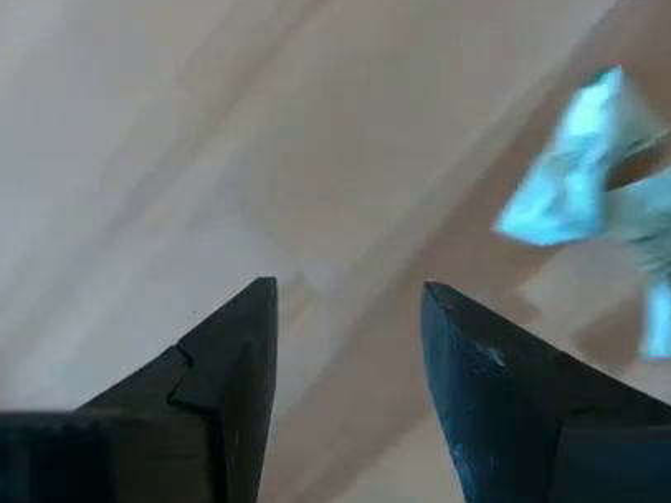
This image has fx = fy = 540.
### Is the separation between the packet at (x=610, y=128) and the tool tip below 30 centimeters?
Yes.

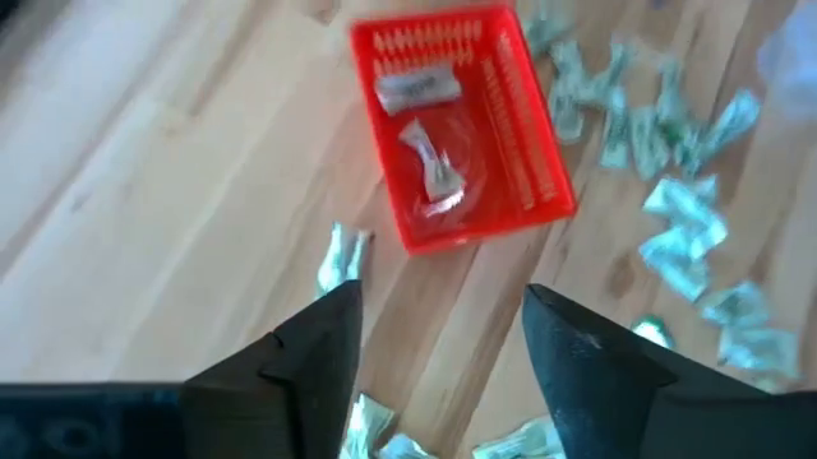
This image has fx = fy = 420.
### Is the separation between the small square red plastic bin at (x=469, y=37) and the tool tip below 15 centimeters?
No.

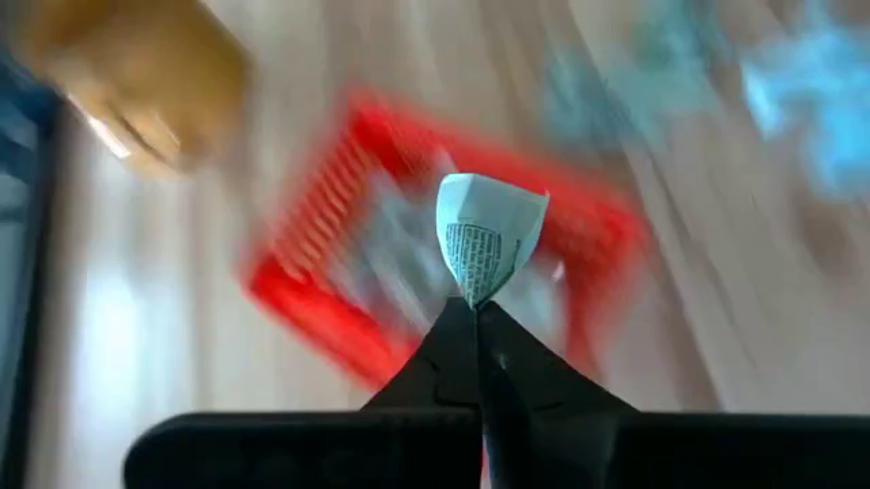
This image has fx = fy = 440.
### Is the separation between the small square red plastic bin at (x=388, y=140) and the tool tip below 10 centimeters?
No.

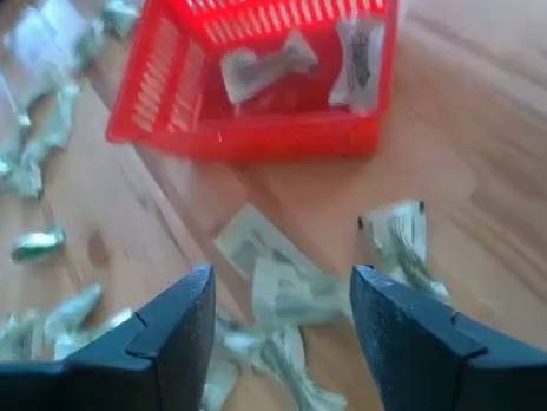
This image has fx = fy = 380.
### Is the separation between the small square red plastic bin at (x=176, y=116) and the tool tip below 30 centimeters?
Yes.

